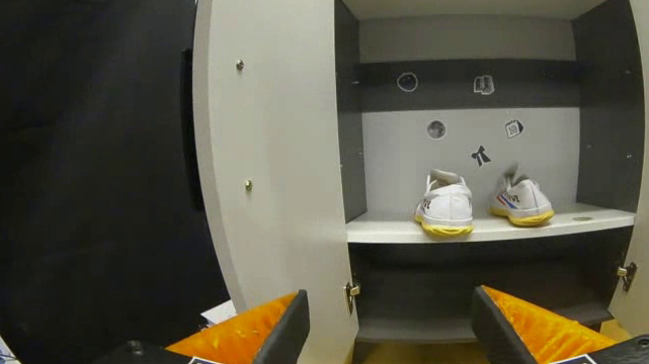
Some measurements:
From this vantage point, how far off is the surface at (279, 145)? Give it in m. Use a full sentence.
The z-distance from the camera to the surface at (279, 145) is 0.279 m.
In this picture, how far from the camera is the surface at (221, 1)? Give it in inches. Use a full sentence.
The distance from the camera to the surface at (221, 1) is 6.8 in.
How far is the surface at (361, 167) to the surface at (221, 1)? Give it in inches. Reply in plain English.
Straight-line distance, the surface at (361, 167) to the surface at (221, 1): 21.1 in.
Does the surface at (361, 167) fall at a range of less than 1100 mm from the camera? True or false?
true
